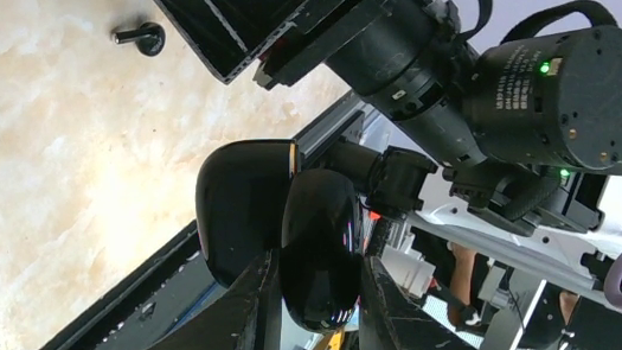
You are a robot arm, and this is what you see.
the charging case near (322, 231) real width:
0.8 inches
